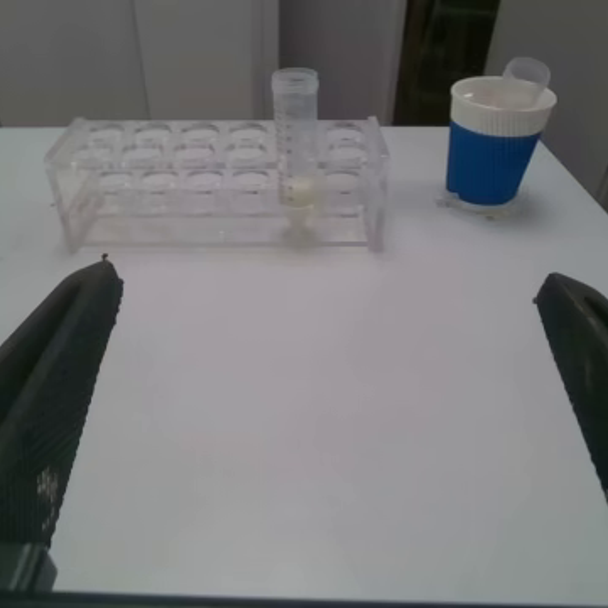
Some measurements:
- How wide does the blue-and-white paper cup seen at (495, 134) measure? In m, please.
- Approximately 0.064 m.
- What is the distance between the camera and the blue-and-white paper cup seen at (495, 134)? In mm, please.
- Approximately 408 mm.
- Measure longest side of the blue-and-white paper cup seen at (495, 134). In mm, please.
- Approximately 101 mm.
